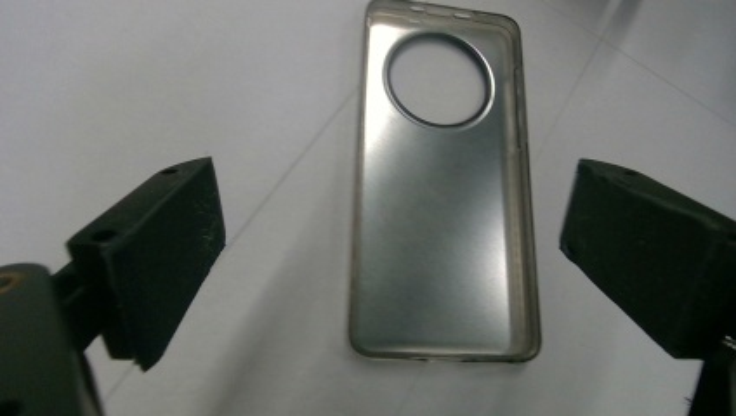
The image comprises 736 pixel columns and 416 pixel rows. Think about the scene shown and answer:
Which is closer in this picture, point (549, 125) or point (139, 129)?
point (139, 129)

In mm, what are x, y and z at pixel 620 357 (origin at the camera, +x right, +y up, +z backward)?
(112, -66, -163)

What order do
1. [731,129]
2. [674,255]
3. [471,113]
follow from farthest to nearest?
[731,129] → [471,113] → [674,255]

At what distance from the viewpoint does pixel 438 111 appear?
7.22 inches

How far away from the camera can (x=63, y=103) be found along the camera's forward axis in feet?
0.520

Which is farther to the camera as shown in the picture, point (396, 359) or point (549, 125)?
point (549, 125)

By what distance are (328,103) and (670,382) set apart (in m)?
0.197

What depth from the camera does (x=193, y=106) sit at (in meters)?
0.167

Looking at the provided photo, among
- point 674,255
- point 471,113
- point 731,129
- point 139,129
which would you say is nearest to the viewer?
point 674,255

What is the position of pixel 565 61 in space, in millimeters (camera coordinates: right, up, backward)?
(108, 79, -202)

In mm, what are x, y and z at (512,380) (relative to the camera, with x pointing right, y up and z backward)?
(61, -72, -154)

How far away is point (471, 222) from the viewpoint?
169 mm

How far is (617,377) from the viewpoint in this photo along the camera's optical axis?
161 millimetres

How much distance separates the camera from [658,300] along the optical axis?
0.069 m

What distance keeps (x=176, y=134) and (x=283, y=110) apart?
48 millimetres

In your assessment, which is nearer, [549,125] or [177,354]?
[177,354]

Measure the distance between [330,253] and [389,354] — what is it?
47mm

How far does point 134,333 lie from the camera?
0.061m

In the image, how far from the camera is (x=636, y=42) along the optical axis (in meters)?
0.214

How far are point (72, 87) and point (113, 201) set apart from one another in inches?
2.23

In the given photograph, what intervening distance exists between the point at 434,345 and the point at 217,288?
0.090 m

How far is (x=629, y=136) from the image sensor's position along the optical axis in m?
0.196

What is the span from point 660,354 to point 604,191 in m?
0.136
